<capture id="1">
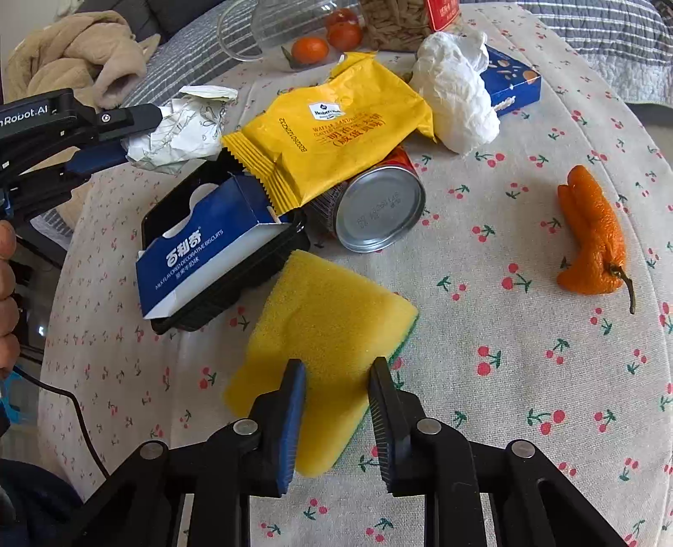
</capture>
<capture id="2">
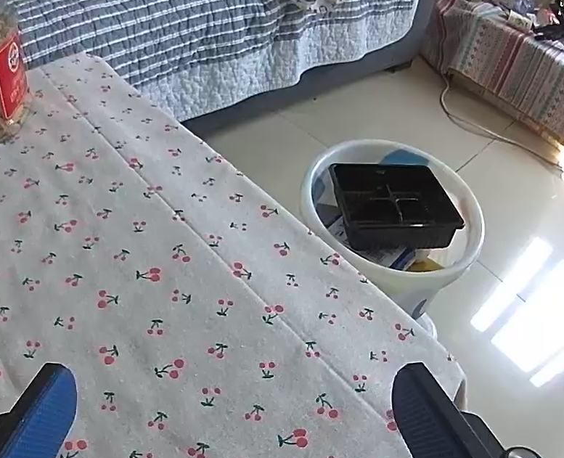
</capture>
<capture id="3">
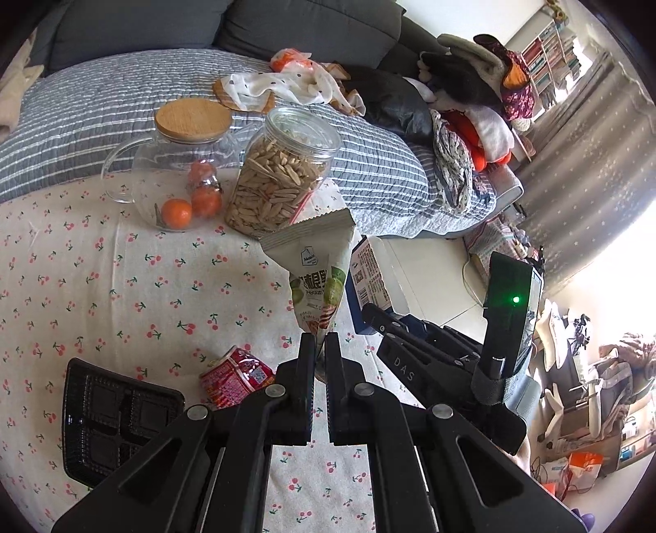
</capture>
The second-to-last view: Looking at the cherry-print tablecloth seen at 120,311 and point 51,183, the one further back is point 51,183.
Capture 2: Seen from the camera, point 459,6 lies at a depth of 1.311m.
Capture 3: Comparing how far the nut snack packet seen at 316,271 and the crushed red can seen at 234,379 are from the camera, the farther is the crushed red can.
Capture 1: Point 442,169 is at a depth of 0.167m.
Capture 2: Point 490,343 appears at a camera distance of 0.713m.
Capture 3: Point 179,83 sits 0.296m from the camera.
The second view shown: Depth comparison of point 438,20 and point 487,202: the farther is point 438,20.
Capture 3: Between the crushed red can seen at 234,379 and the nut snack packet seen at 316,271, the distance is 0.128m.
